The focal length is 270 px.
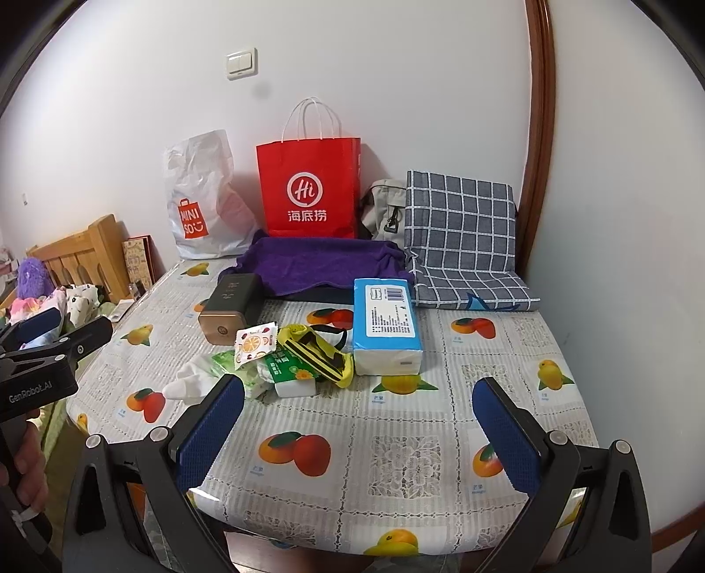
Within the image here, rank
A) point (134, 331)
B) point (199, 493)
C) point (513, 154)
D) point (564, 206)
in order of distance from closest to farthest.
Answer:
point (199, 493) → point (134, 331) → point (564, 206) → point (513, 154)

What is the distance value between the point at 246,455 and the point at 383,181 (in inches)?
22.97

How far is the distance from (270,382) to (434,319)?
0.28 m

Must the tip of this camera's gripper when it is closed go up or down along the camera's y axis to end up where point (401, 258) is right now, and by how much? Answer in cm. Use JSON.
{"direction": "up", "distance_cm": 12.5}

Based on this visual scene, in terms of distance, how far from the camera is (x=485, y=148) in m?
0.59

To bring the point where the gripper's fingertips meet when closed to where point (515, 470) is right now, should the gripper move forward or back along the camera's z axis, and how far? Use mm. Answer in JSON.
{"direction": "back", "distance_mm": 65}

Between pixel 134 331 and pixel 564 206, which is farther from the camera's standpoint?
pixel 564 206

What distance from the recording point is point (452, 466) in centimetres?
24.9

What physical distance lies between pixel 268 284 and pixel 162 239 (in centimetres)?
66.0

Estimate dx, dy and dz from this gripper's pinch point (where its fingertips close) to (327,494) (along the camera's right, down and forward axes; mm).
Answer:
(-33, 164, 98)

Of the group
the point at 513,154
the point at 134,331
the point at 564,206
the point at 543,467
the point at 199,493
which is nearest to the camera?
the point at 543,467

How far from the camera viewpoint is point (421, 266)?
0.57 meters

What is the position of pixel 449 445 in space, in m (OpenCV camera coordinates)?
(0.106, 0.170, 0.271)

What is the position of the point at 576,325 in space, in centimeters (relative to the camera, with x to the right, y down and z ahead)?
(50.4, 5.7, 47.4)

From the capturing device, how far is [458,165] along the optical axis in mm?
624

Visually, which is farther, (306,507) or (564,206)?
(564,206)

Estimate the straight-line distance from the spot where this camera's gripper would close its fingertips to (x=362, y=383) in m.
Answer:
0.23

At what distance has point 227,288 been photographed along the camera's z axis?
0.42 m

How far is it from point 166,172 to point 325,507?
0.73 m

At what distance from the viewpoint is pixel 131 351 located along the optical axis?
1.203 ft

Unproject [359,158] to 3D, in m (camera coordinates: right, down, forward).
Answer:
(0.004, -0.347, 0.599)

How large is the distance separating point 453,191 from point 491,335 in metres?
0.32

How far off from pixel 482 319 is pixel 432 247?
19.2cm

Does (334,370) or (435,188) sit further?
(435,188)

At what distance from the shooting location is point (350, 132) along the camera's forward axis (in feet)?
1.95

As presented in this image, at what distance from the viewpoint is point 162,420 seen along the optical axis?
0.897ft

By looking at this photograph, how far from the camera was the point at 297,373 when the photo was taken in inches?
11.68
